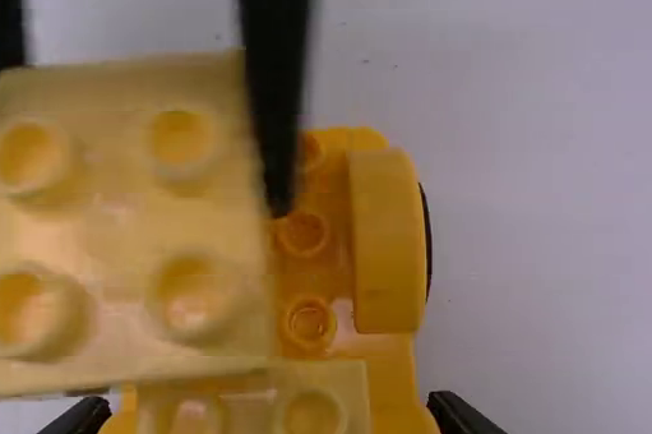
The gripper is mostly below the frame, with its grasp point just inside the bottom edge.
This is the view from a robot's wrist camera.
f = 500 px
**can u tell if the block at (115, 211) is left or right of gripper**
left

